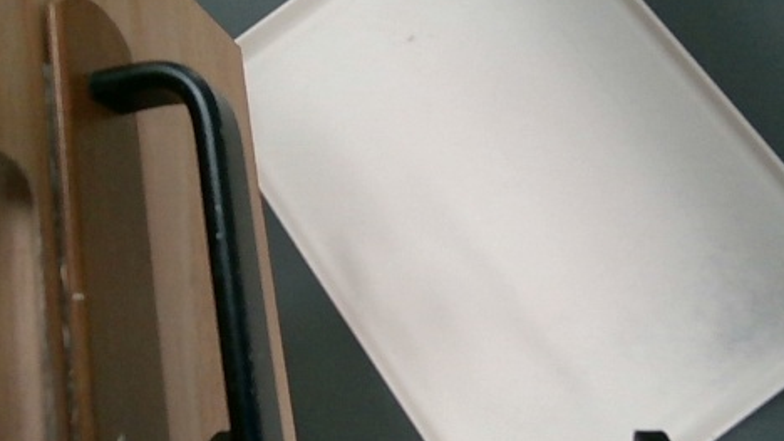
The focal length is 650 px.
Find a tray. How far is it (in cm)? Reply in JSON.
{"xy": [567, 254], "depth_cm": 39.7}
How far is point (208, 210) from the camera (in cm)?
13.6
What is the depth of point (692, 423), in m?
0.375
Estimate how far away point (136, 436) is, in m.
0.141
